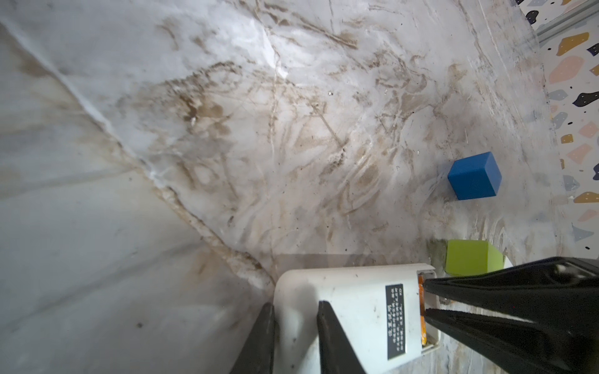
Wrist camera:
Relative to the gripper in the camera image, which side does the blue cube @ <475, 175> occupy, right or left?
right
Nudging the green cube @ <473, 256> sideways with fingers on its right side in the camera's view: toward the gripper or away from the gripper?
toward the gripper
